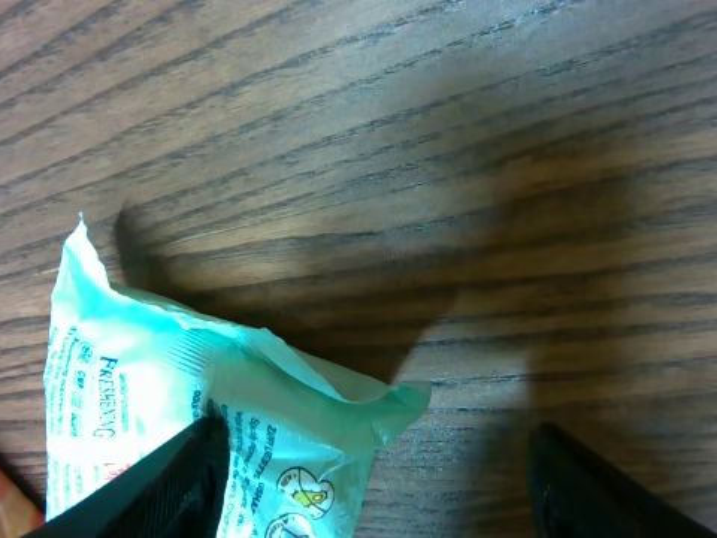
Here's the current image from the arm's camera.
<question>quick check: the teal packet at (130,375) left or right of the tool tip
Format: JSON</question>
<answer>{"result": "left"}</answer>
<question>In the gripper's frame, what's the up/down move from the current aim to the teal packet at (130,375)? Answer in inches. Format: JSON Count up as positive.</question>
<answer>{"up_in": 0.5}</answer>
